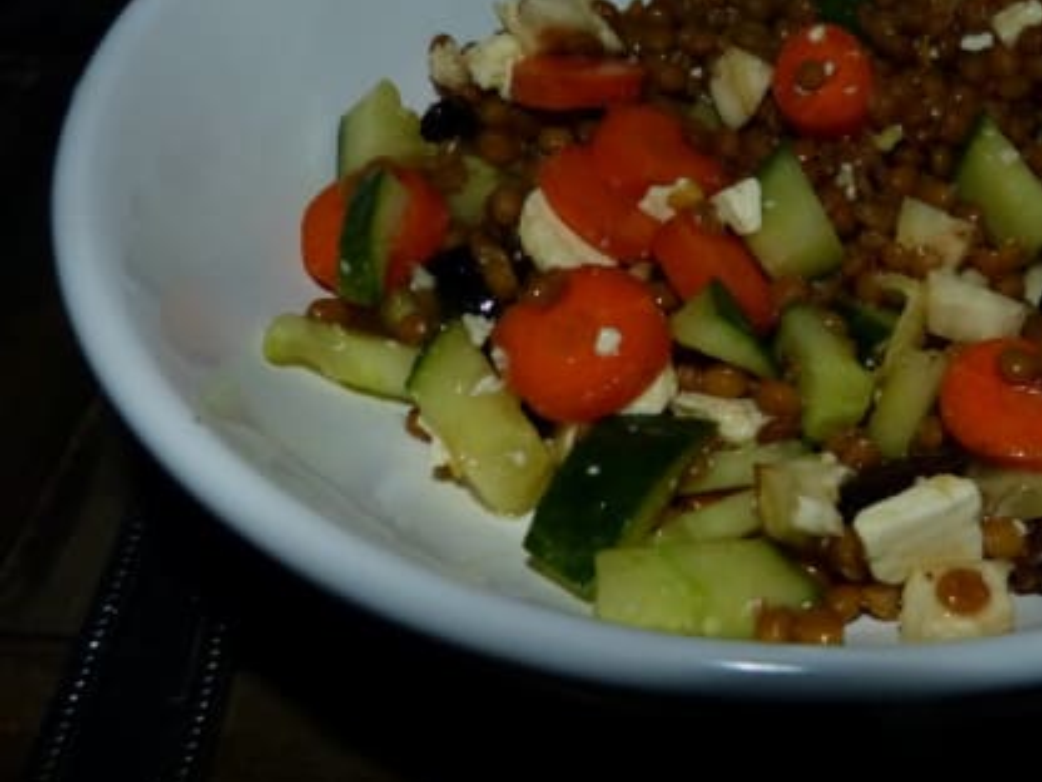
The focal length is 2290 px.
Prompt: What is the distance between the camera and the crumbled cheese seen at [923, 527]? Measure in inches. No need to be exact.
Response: roughly 10 in

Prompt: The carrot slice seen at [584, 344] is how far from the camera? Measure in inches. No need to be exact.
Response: roughly 11 in

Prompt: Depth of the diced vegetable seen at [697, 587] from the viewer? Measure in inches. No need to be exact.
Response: roughly 10 in

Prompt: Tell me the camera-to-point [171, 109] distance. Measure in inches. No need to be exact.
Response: roughly 11 in

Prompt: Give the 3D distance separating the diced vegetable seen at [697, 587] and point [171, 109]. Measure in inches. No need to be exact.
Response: roughly 3 in

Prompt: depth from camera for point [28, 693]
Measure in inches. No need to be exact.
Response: roughly 11 in

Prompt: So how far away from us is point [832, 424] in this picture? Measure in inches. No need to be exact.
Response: roughly 11 in

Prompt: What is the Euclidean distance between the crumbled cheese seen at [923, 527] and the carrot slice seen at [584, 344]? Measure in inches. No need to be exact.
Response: roughly 2 in

